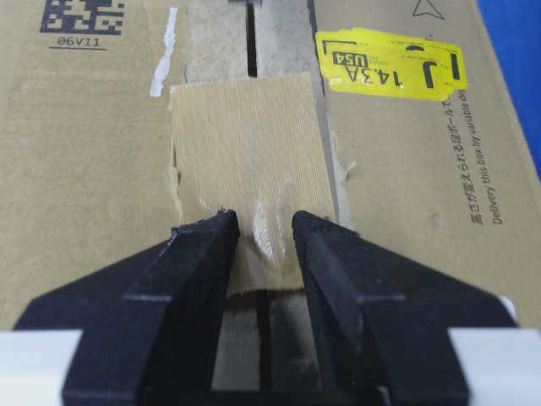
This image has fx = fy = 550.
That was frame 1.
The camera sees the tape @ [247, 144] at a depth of 0.19 metres.
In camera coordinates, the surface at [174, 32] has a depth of 0.21 metres.
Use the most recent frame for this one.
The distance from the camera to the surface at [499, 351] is 0.08 metres.
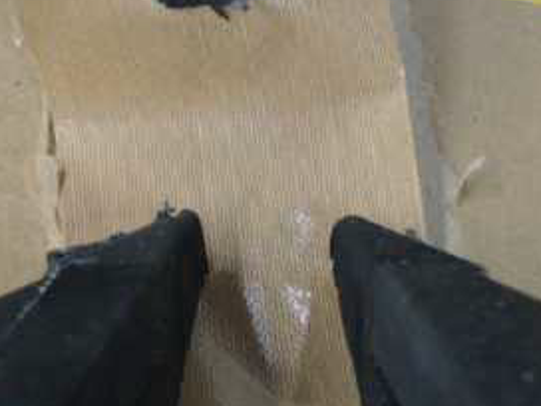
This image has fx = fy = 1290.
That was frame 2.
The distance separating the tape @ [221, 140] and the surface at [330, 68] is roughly 0.02 metres.
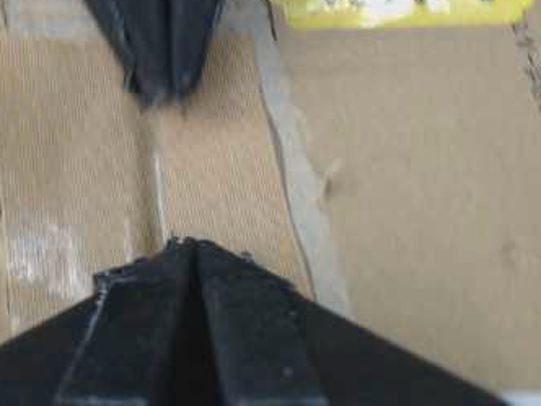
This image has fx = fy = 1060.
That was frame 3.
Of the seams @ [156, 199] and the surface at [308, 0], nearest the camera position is the seams @ [156, 199].
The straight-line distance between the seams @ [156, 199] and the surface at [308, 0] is 0.05 metres.
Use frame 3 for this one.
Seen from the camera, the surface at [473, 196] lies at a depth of 0.19 metres.
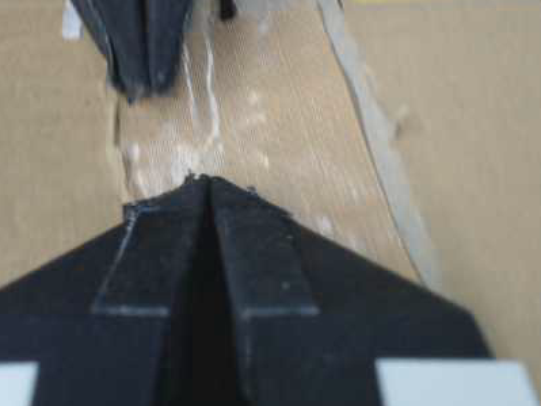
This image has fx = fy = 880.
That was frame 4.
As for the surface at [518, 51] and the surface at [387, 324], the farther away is the surface at [518, 51].
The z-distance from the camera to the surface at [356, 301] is 0.10 metres.
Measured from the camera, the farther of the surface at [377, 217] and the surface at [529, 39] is the surface at [529, 39].
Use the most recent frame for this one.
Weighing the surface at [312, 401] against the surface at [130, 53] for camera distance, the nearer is the surface at [312, 401].
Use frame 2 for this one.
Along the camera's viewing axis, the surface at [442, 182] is 0.19 metres out.
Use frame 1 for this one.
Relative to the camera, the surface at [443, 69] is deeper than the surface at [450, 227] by 0.03 metres.
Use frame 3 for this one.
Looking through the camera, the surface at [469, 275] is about 0.18 metres away.
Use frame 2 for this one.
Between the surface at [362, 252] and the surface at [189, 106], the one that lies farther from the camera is the surface at [189, 106].
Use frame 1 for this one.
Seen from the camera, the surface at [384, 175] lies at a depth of 0.19 metres.
